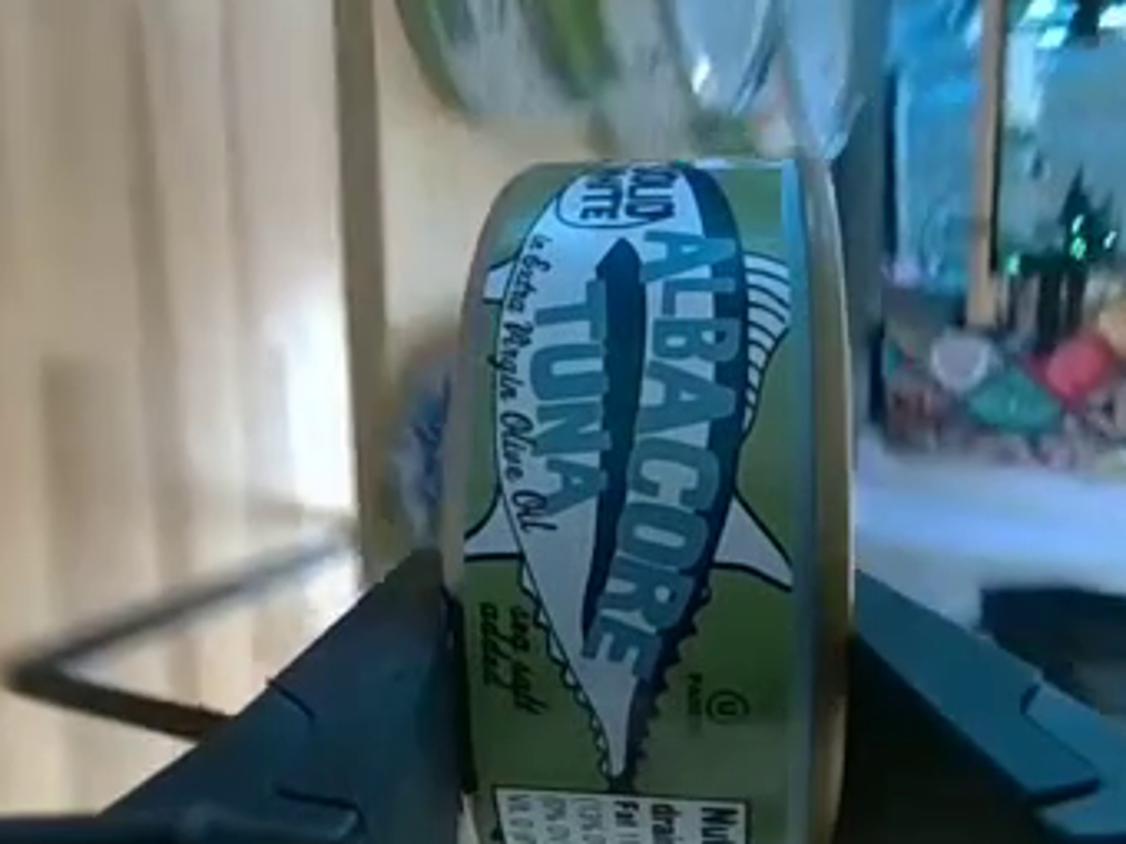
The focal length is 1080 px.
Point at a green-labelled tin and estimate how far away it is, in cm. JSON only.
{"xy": [644, 441], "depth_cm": 8.3}
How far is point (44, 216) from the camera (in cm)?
33.2
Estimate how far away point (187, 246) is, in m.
0.385
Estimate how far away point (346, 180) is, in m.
0.247
